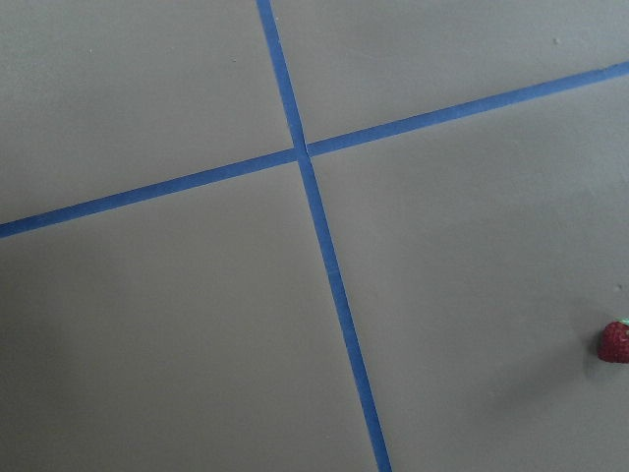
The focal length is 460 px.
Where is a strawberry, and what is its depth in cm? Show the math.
Location: (614, 338)
Opposite edges: (613, 322), (613, 362)
Size in pixels = 362 - 322 = 40 px
Actual size ≈ 2.9 cm
Depth = focal length · actual size / size in pixels = 460 · 2.9 / 40 = 33.4 cm
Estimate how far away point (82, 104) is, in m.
0.341
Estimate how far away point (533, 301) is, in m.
0.345
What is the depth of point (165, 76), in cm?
34.2
